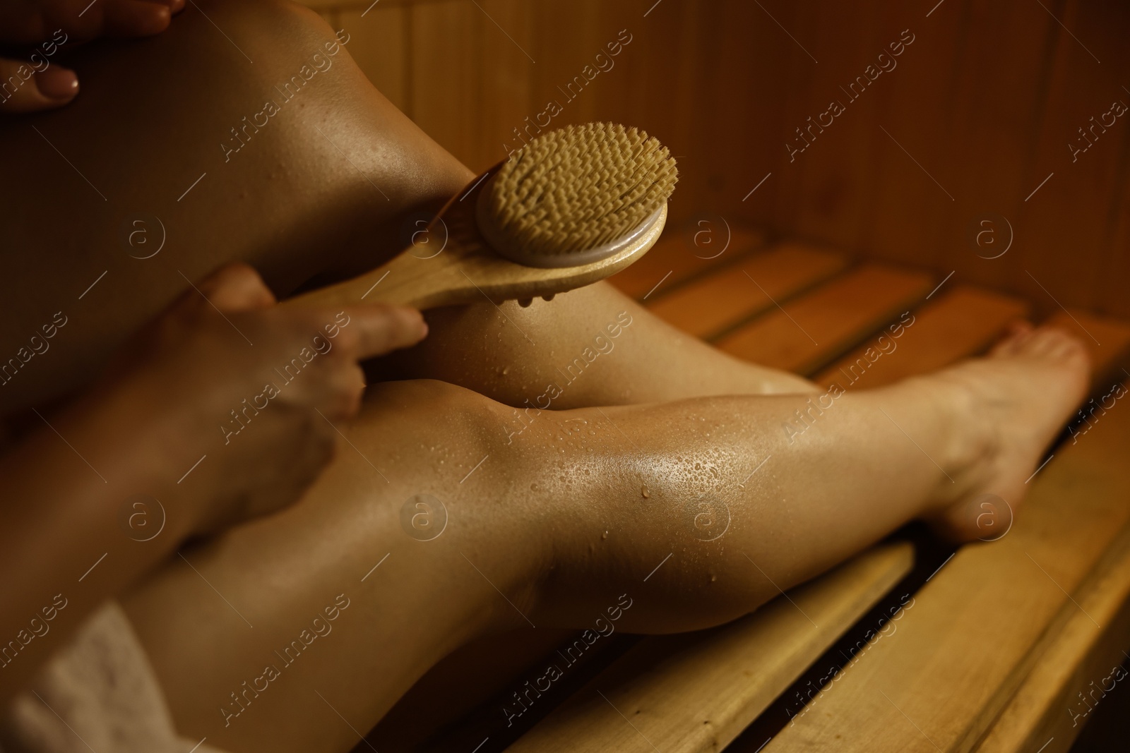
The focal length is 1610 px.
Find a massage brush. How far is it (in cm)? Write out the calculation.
Location: (532, 225)
Endpoints: (288, 303), (671, 164)
Span in pixels = √((671 - 288)² + (303 - 164)²) = 407 px
Real span ≈ 17.0 cm
Depth = focal length · real span / span in pixels = 1610 · 17.0 / 407 = 67.2 cm
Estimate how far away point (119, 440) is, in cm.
53.1
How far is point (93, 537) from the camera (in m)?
0.532
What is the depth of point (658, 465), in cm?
67.3
